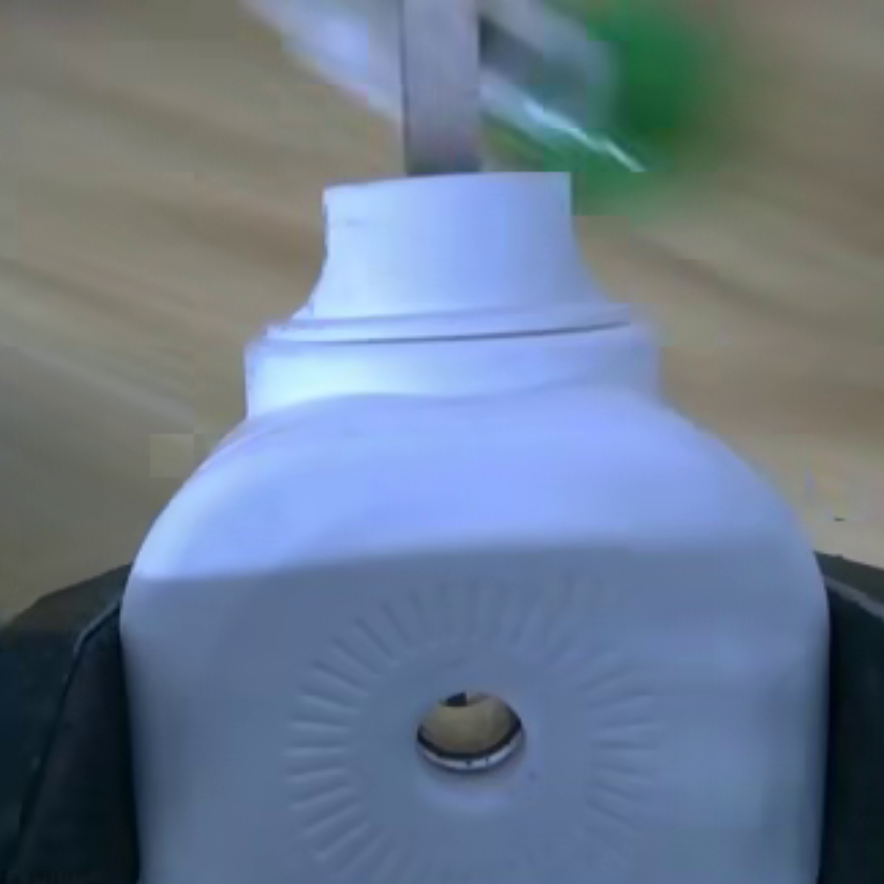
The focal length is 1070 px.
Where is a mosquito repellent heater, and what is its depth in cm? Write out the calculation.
Position in the image: (476, 738)
Edges: (154, 526), (798, 526)
Size in pixels = 798 − 154 = 644 px
Physical size ≈ 5.0 cm
Distance from the camera = focal length × physical size / size in pixels = 1070 × 5.0 / 644 = 8.3 cm
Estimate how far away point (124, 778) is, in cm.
8.5
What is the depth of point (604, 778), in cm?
8.3
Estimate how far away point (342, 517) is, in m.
0.079
